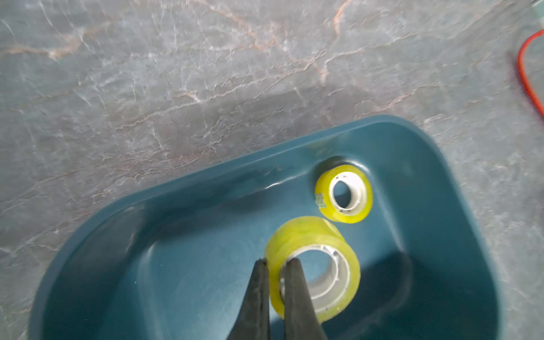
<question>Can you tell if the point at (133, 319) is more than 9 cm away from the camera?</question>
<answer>yes</answer>
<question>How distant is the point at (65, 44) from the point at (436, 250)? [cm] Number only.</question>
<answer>35.7</answer>
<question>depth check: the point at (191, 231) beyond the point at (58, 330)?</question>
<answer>yes</answer>
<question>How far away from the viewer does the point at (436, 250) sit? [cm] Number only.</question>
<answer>16.0</answer>
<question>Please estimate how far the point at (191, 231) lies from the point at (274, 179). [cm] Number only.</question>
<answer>7.9</answer>
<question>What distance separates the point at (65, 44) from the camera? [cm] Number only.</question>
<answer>16.3</answer>
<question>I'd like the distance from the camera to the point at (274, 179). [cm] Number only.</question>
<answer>17.0</answer>
